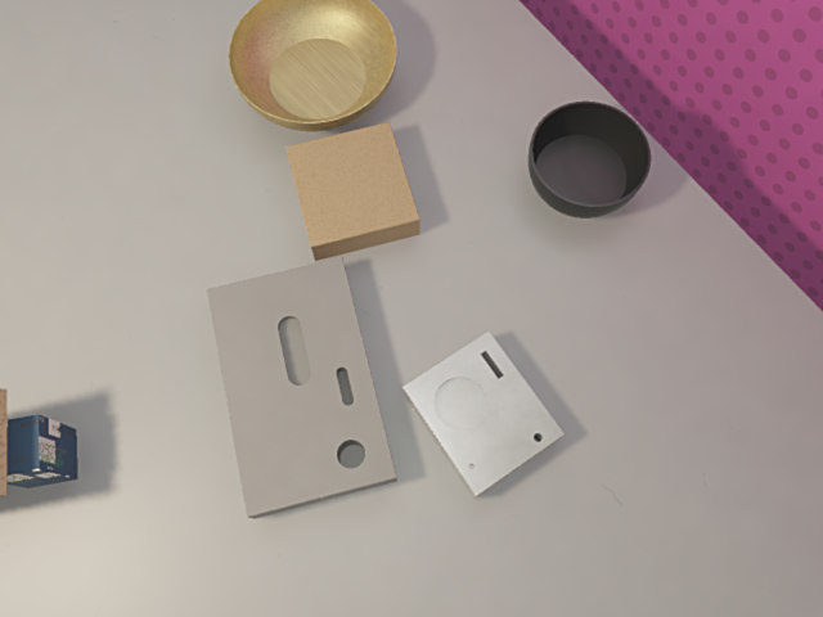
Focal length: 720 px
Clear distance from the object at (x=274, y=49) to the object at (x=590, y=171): 14.0 cm
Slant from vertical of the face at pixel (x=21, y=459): 90°
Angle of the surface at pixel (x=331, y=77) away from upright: 90°
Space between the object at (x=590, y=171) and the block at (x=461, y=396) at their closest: 13.0 cm
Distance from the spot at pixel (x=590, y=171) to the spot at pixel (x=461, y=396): 25.0 cm
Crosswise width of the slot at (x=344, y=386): 0.9 cm
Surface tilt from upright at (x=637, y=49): 0°
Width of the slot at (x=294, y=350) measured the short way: 1.9 cm
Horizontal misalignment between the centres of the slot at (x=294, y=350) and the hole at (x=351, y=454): 9.7 cm
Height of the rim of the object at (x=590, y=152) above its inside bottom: 3.9 cm
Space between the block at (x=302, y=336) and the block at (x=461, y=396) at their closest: 2.2 cm
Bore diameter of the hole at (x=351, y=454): 2.3 cm
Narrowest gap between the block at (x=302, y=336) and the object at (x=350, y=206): 1.4 cm
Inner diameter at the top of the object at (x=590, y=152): 10.2 cm
